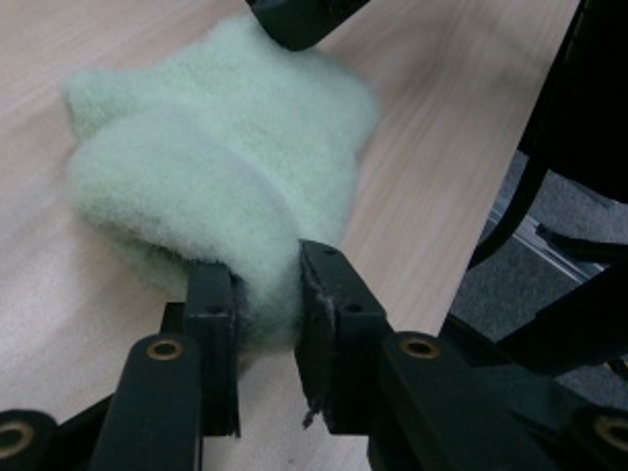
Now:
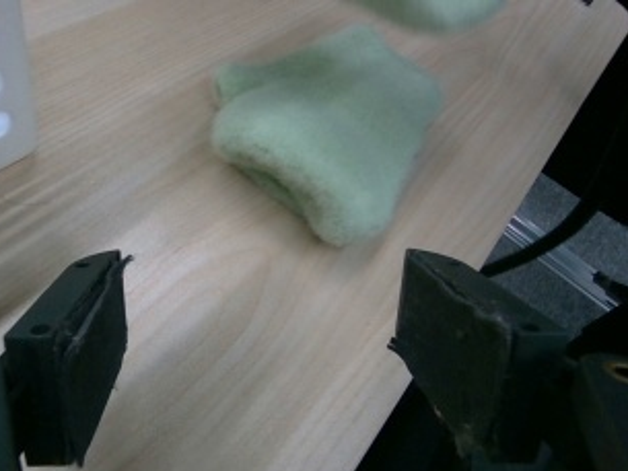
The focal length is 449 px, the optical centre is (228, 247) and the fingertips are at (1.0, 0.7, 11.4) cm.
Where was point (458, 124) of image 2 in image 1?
[401, 132]
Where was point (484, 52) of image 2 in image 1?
[429, 30]
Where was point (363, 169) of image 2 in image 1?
[282, 230]
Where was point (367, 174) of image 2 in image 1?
[287, 234]
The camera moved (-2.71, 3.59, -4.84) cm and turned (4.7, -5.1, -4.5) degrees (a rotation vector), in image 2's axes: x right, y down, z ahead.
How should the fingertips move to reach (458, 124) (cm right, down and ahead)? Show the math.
In image 1: (401, 132)
Lens distortion: small
With the camera's turn undone = (401, 132) rotated by (-4.7, 5.1, 4.5) degrees = (453, 182)
Disparity in y = 182 - 124 = 58 px
Pixels from centre = 182 - 247 = -65 px
Depth = (focal length * move down - pixels from centre * move ahead) / disparity = (449 * 3.59 - (-65) * (-4.84)) / 58 = (1611.91 - 314.6) / 58 = 1297.31 / 58 = 22.4 cm
Right of the camera = (x - centre x) * depth / focal length = (458 - 228) * 22.4 / 449 = 11.5 cm
Down from the camera = (y - centre y) * depth / focal length = (124 - 247) * 22.4 / 449 = -6.1 cm
Offset = (right, down, depth) - fingertips = (11.5, -6.1, 22.4) - (1.0, 0.7, 11.4) = (10.5, -6.8, 11.0) cm
Between the fingers? no
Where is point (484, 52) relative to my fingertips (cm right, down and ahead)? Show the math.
In image 1: (429, 30)
Lens distortion: small
With the camera's turn undone = (429, 30) rotated by (-4.7, 5.1, 4.5) degrees = (486, 83)
Disparity in y = 83 - 52 = 31 px
Pixels from centre = 83 - 247 = -164 px
Depth = (focal length * move down - pixels from centre * move ahead) / disparity = (449 * 3.59 - (-164) * (-4.84)) / 31 = (1611.91 - 793.76) / 31 = 818.15 / 31 = 26.4 cm
Right of the camera: about 15.3 cm
Down from the camera: about -11.6 cm
Offset = (right, down, depth) - fingertips = (15.3, -11.6, 26.4) - (1.0, 0.7, 11.4) = (14.3, -12.3, 15.0) cm
Between the fingers? no
